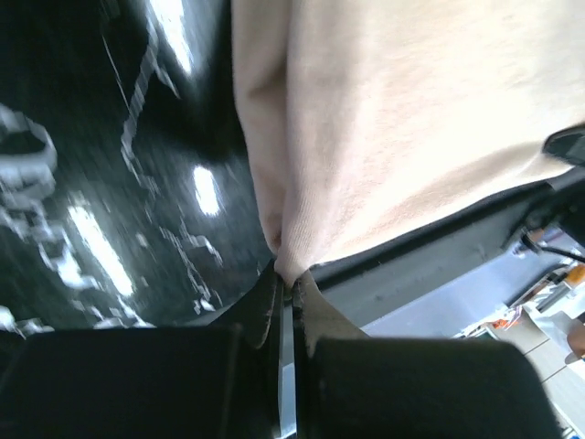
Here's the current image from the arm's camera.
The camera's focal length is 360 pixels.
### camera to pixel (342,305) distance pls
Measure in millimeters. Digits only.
323

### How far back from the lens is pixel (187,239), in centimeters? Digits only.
17.1

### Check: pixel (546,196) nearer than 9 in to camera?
No

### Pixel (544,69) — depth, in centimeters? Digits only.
18.3

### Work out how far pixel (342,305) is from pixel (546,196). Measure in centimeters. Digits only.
25.4

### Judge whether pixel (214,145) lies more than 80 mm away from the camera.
Yes

